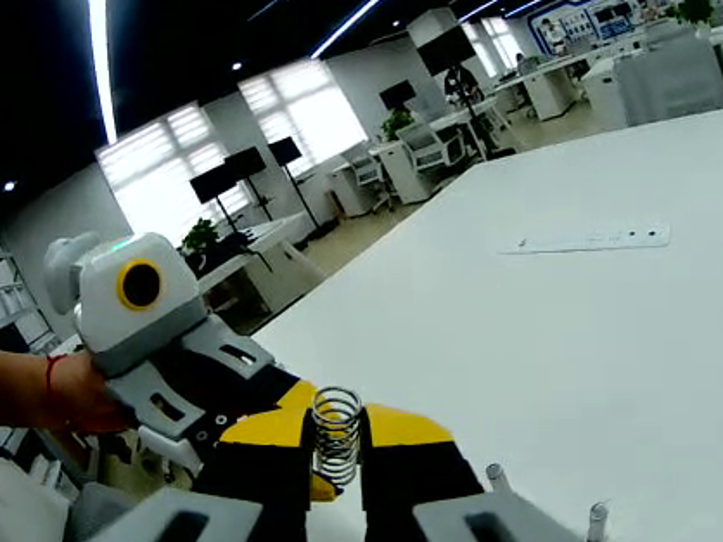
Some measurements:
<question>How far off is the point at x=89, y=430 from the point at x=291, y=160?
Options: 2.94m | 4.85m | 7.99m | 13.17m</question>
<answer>4.85m</answer>
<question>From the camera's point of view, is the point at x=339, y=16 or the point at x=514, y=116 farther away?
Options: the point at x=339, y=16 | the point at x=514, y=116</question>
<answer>the point at x=514, y=116</answer>
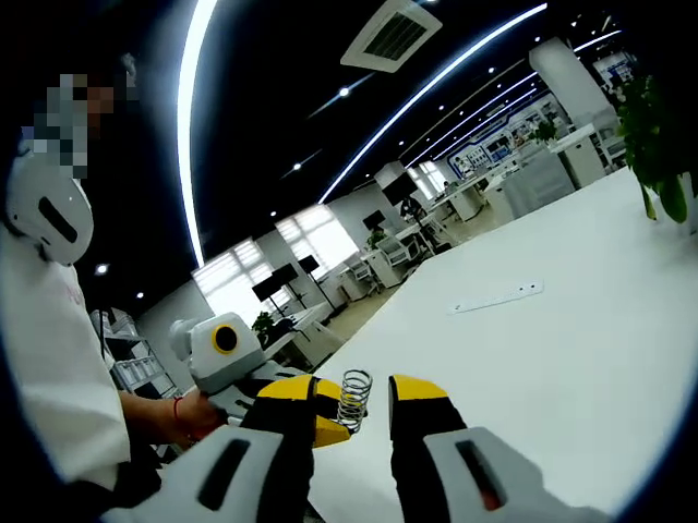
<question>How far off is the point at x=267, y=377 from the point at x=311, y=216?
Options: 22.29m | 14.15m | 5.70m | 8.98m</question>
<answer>5.70m</answer>
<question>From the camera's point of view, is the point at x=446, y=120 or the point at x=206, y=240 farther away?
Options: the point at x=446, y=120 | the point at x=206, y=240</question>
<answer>the point at x=446, y=120</answer>
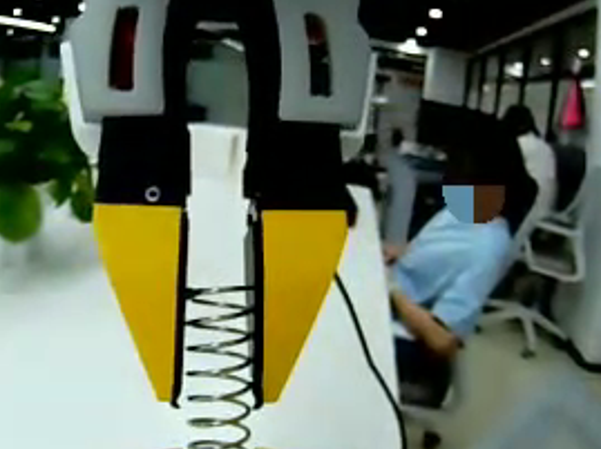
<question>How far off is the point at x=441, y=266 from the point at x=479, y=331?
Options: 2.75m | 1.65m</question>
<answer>1.65m</answer>
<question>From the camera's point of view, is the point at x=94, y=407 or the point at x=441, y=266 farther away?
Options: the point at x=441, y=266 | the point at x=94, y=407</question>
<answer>the point at x=441, y=266</answer>
